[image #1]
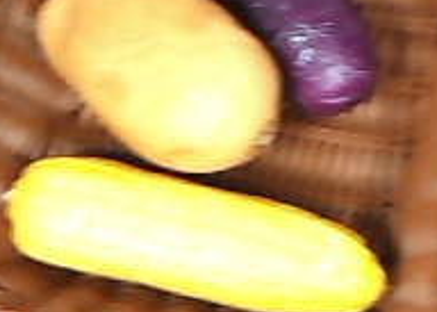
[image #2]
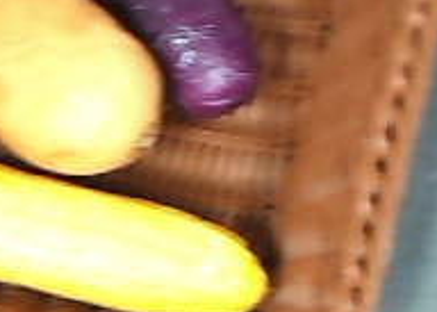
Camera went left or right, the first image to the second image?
right

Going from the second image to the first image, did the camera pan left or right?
left

